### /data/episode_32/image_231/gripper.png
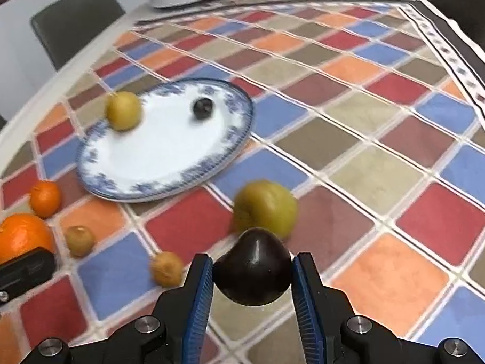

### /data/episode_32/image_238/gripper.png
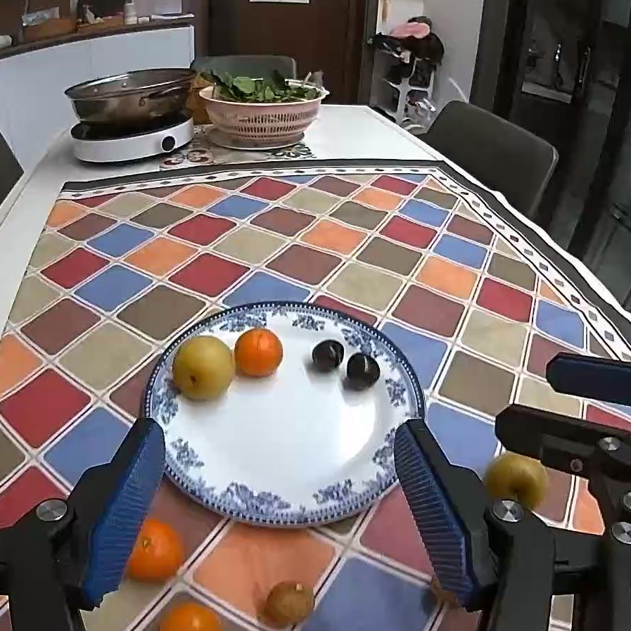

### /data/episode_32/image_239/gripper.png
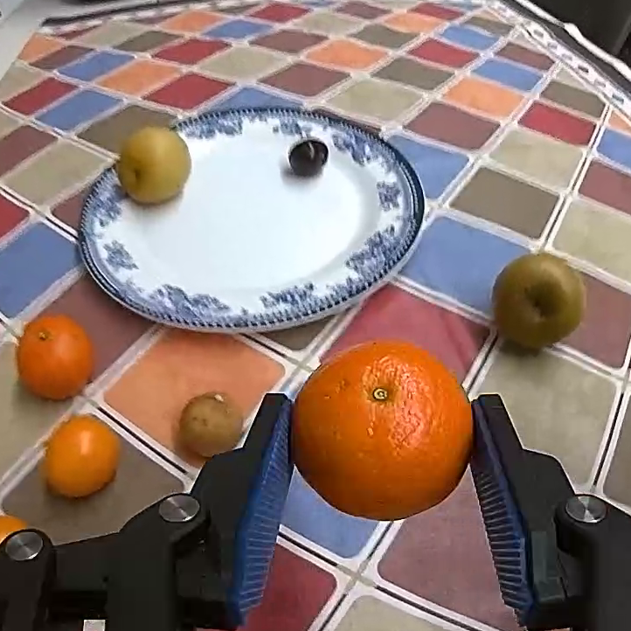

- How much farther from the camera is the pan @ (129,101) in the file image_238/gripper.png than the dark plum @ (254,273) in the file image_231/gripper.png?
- 55.3 cm
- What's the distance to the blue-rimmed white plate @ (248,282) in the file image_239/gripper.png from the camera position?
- 28.7 cm
